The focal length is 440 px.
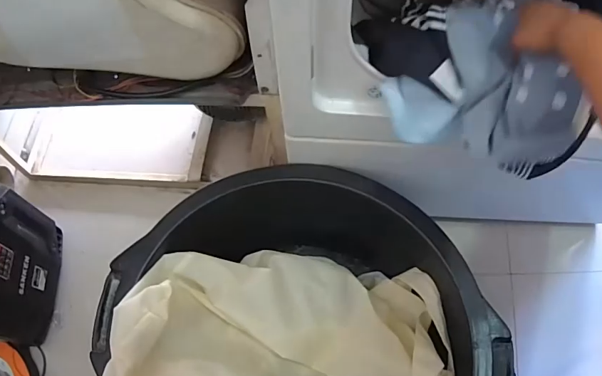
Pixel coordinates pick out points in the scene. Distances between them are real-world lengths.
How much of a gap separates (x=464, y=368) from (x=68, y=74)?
72.6 centimetres

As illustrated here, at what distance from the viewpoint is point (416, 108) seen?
480 mm

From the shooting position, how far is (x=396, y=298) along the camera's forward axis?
676 mm

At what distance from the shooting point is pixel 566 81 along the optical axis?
35.1 centimetres

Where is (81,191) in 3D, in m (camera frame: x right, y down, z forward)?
(-0.515, 0.006, 0.930)

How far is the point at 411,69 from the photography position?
1.510 ft

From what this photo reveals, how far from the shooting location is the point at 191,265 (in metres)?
0.635

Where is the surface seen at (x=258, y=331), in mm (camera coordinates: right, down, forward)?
(-64, 202, 597)

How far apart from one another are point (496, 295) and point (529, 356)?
14.5cm

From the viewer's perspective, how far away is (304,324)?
0.606 meters

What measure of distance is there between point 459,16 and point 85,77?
0.533 metres

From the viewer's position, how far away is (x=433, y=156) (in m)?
0.742

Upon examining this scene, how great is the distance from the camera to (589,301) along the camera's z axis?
2.467ft

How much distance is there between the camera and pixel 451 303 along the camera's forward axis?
59.9cm

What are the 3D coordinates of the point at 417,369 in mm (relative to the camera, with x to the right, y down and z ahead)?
(150, 244, 538)

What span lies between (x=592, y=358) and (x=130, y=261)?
86.9 cm
